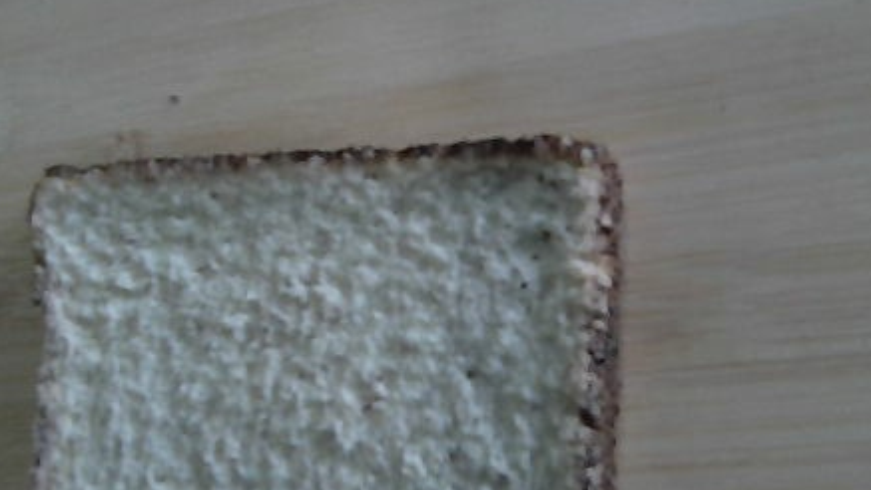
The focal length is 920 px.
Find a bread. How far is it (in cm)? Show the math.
Position in the image: (325, 433)
Edges: (36, 445), (612, 445)
Apparent span = 612 - 36 = 576 px
Physical span ≈ 10.6 cm
Distance = focal length * physical span / apparent span = 920 * 10.6 / 576 = 16.9 cm
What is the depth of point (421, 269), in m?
0.155
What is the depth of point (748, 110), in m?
0.155
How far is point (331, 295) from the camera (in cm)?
15.9
